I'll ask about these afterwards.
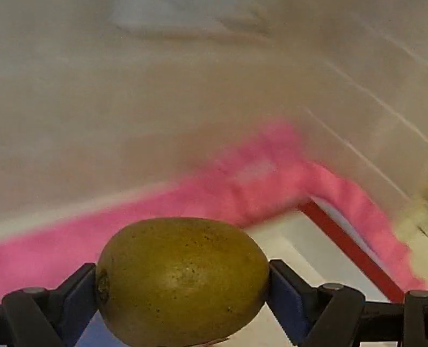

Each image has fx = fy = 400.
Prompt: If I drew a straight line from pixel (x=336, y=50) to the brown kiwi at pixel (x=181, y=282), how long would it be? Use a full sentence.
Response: The direct distance between pixel (x=336, y=50) and the brown kiwi at pixel (x=181, y=282) works out to 45 cm.

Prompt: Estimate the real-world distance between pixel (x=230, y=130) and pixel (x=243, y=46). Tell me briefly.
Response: Between pixel (x=230, y=130) and pixel (x=243, y=46), the distance is 11 cm.

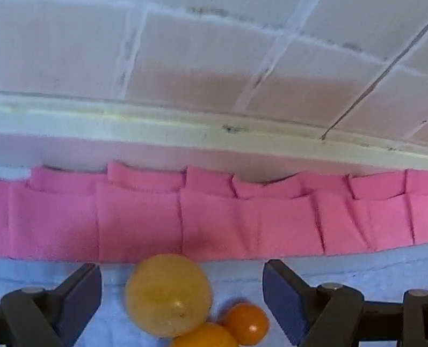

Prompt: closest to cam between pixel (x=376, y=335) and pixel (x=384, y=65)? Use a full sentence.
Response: Weighing pixel (x=376, y=335) against pixel (x=384, y=65) for camera distance, the nearer is pixel (x=376, y=335).

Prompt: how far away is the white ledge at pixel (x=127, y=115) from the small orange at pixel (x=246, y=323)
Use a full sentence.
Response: The Euclidean distance from the small orange at pixel (x=246, y=323) to the white ledge at pixel (x=127, y=115) measures 14 cm.

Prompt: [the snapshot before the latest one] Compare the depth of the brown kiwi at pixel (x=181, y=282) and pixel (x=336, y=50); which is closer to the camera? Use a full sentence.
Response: Of the brown kiwi at pixel (x=181, y=282) and pixel (x=336, y=50), the shallower in depth is the brown kiwi at pixel (x=181, y=282).

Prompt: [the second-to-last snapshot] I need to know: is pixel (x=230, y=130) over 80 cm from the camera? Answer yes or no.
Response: No

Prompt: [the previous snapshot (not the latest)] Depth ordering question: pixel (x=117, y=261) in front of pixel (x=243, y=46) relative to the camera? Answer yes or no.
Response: Yes

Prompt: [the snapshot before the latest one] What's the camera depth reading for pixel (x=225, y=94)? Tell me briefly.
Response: From the lens, pixel (x=225, y=94) is about 42 cm away.

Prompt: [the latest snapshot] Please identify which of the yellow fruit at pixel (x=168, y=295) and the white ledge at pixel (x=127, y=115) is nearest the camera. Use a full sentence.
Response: In the comparison between the yellow fruit at pixel (x=168, y=295) and the white ledge at pixel (x=127, y=115), the closer to the camera is the yellow fruit.

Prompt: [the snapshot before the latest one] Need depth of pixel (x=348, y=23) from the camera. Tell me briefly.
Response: The z-distance from the camera to pixel (x=348, y=23) is 47 cm.

